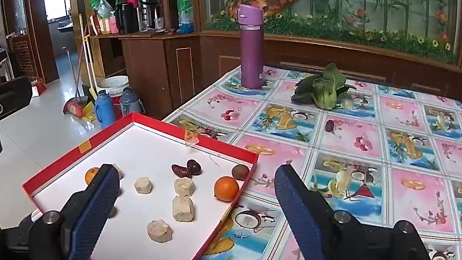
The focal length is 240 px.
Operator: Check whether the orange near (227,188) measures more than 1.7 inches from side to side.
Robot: No.
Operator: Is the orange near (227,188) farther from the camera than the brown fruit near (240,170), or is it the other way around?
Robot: brown fruit
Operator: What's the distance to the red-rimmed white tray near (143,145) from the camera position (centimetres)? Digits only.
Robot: 42
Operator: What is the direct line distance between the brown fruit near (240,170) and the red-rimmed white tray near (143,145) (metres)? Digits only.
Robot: 0.18
